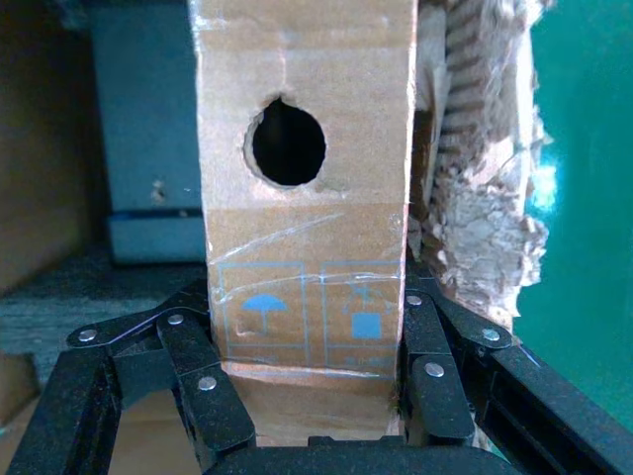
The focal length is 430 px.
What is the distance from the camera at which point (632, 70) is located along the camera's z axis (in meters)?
0.286

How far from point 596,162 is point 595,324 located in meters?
0.127

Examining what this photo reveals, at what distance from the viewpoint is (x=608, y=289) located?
33.1 centimetres

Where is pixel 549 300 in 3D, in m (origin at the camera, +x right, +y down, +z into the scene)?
(0.178, 0.048, 0.331)

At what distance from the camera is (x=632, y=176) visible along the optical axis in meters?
0.307

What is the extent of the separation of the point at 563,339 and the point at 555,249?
7.7 cm

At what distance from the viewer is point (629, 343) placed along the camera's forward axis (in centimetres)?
34.6

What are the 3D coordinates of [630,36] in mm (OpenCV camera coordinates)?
(201, -129, 280)

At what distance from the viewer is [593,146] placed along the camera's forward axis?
0.983 ft

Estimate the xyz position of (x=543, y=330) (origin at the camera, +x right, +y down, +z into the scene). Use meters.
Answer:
(0.177, 0.072, 0.339)

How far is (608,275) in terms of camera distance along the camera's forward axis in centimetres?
32.8

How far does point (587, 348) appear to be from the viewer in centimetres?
34.5

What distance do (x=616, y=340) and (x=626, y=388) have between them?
0.159 ft

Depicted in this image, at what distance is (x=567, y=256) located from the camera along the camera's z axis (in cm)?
32.2

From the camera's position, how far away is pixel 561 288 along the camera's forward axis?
0.329m
